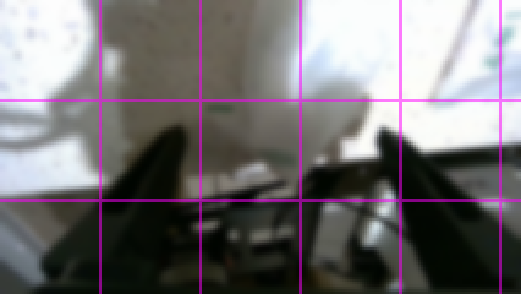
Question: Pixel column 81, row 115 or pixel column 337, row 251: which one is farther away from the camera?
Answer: Pixel column 337, row 251 is more distant.

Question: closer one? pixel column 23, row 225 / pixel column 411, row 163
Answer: I'd say pixel column 411, row 163.

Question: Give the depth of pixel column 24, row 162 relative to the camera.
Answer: It's 13.2 cm away.

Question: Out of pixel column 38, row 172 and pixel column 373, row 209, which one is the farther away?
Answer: My answer is pixel column 373, row 209.

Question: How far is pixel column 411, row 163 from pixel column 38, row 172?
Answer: I'd say 17.7 cm.

